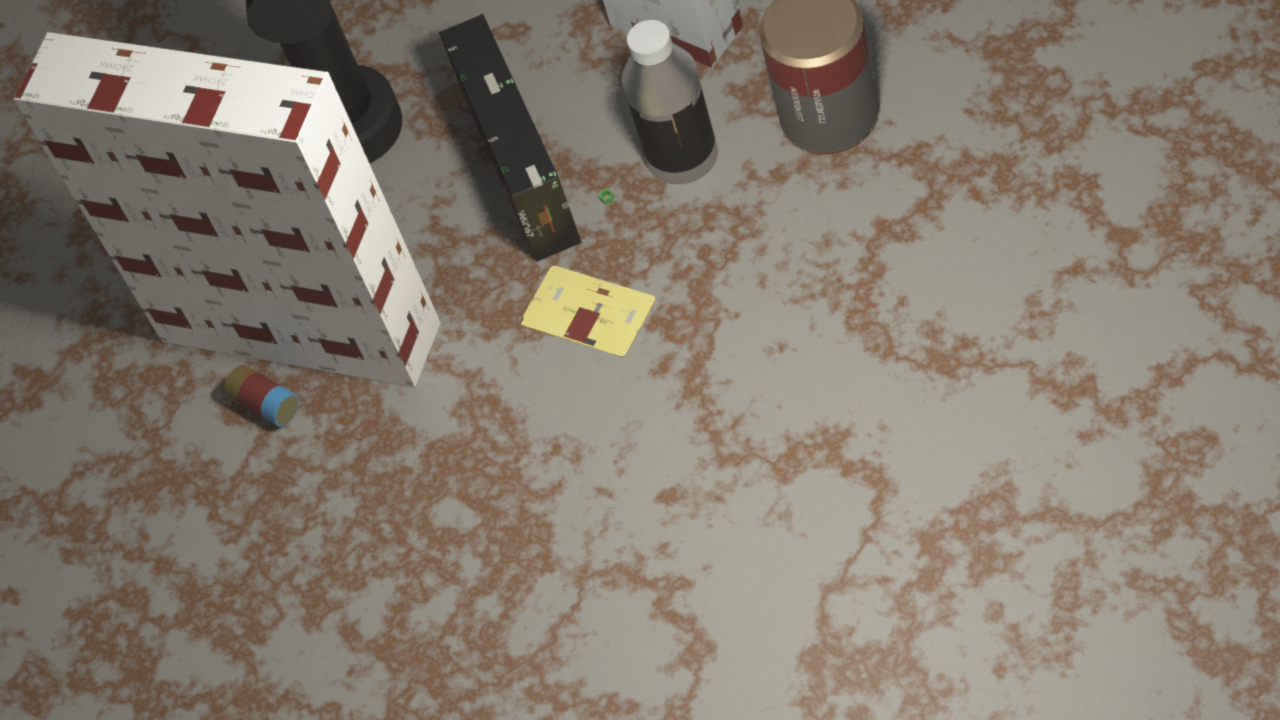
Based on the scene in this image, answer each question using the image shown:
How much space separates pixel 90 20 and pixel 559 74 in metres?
0.403

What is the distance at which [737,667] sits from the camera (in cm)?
182.7

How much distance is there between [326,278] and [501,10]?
1.202ft

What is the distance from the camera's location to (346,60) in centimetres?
203.9

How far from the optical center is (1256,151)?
1966 millimetres

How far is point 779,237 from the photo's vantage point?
6.567ft

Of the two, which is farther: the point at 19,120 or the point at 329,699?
the point at 19,120

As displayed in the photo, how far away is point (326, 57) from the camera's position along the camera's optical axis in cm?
201.9

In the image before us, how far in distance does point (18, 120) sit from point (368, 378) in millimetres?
407

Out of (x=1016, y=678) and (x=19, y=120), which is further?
(x=19, y=120)

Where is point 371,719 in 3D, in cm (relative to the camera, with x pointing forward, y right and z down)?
(185.6, -18.0, 24.0)

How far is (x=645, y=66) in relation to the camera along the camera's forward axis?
194.7 centimetres

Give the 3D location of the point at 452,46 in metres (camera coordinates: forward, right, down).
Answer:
(2.042, -0.138, -0.231)

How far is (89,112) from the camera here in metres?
1.789

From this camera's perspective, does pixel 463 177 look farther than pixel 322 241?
Yes

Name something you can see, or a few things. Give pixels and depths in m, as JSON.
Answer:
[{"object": "box", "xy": [510, 137], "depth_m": 1.987}]

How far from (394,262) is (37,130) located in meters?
0.258

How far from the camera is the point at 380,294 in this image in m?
1.904
